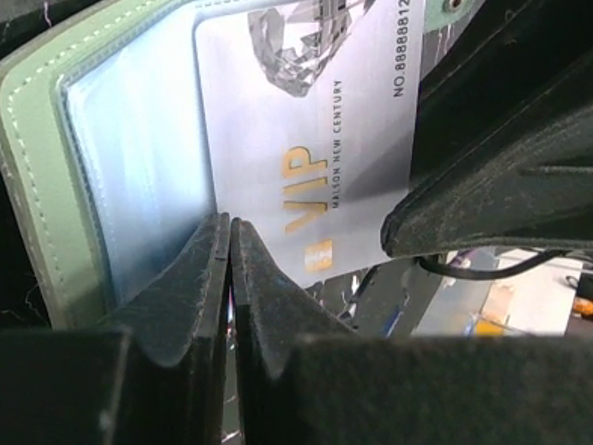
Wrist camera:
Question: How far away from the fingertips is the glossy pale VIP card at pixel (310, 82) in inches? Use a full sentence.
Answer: The distance from the fingertips to the glossy pale VIP card at pixel (310, 82) is 1.7 inches.

